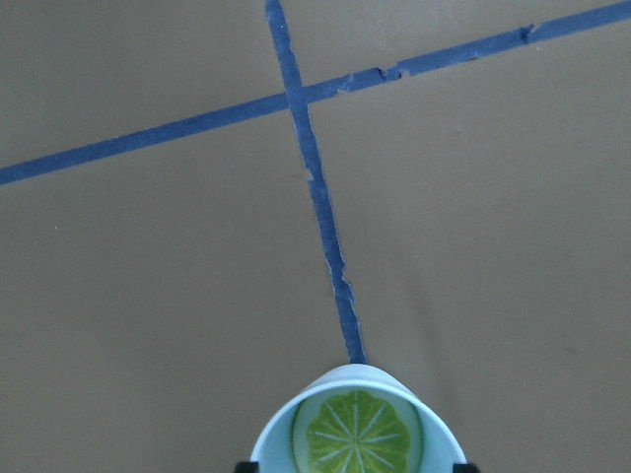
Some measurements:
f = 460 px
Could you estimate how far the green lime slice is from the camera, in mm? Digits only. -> 204
